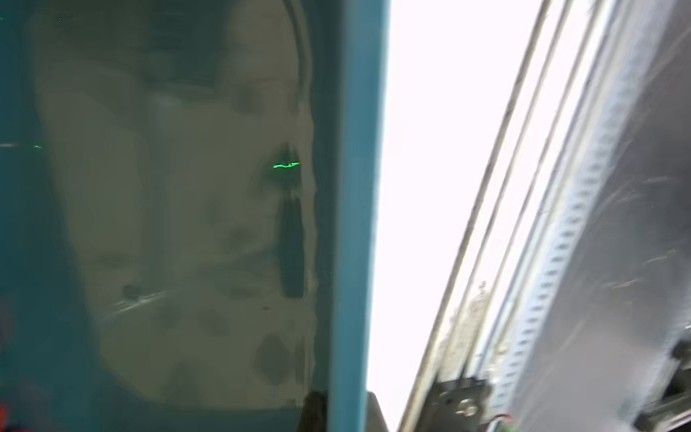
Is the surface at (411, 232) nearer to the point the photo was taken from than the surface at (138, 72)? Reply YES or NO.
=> NO
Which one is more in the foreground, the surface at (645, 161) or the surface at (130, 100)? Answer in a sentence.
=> Between the surface at (645, 161) and the surface at (130, 100), the one more in the foreground is the surface at (130, 100).
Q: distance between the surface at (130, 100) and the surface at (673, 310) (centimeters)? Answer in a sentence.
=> The distance from the surface at (130, 100) to the surface at (673, 310) is 62.3 cm.
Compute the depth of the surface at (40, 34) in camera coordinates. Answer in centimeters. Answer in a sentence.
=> The distance from the camera to the surface at (40, 34) is 10.7 cm.
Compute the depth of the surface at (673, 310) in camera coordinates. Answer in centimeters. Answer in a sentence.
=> From the viewpoint of this photo, the surface at (673, 310) is 45.0 cm away.
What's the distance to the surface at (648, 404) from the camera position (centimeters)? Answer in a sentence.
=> The surface at (648, 404) has a depth from the camera of 51.7 cm.
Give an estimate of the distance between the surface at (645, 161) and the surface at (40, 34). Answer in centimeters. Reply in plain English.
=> Straight-line distance, the surface at (645, 161) to the surface at (40, 34): 41.3 cm.
